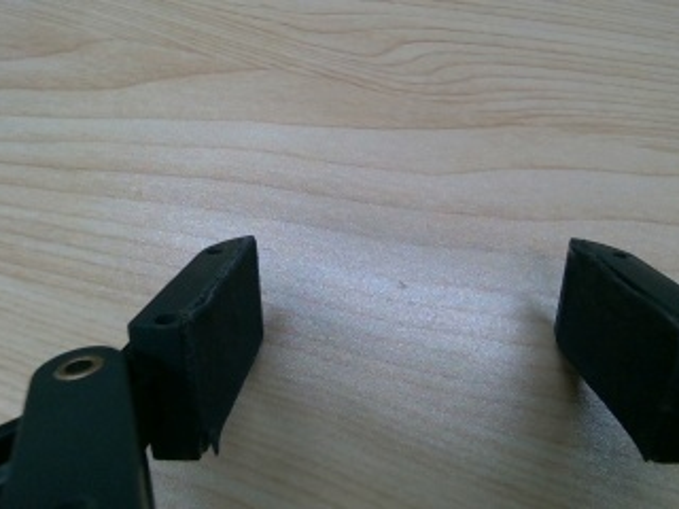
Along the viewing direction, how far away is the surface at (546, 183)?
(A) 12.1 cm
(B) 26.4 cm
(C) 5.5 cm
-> A
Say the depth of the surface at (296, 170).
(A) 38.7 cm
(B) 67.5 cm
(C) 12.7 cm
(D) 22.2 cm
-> C
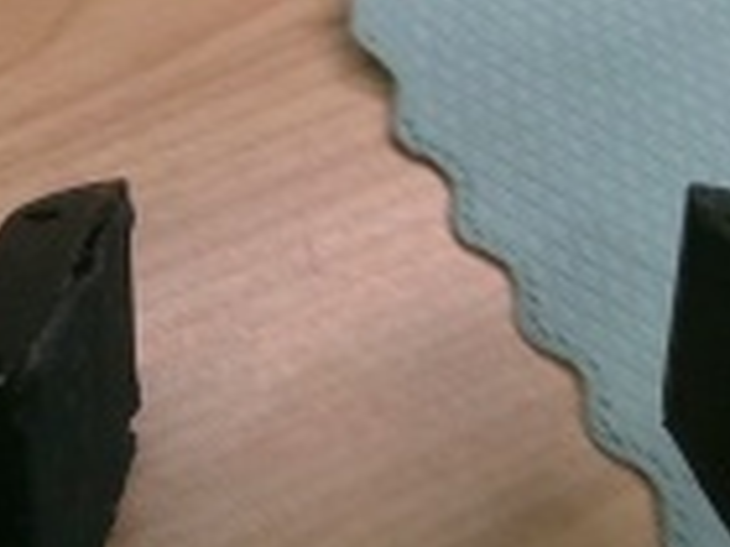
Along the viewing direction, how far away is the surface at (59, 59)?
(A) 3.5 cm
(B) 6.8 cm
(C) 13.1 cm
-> C
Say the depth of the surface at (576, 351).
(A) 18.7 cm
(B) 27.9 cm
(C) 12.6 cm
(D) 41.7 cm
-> C
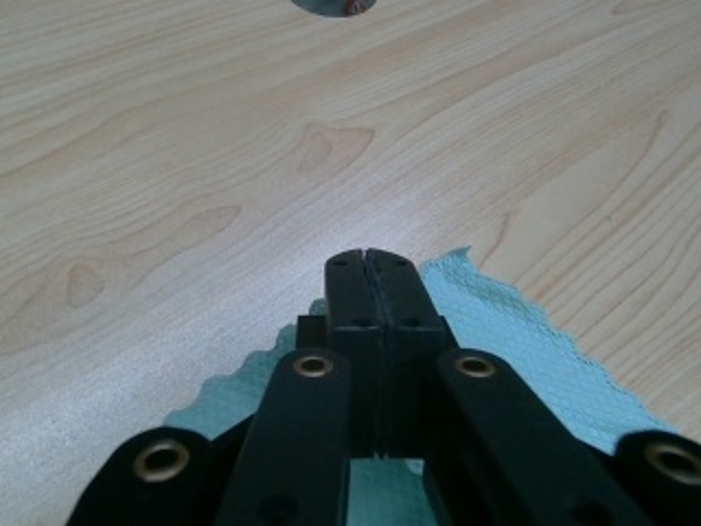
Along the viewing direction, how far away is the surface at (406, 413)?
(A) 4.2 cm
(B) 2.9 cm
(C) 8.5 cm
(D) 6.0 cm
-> C
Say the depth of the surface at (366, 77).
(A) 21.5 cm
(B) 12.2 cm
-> A
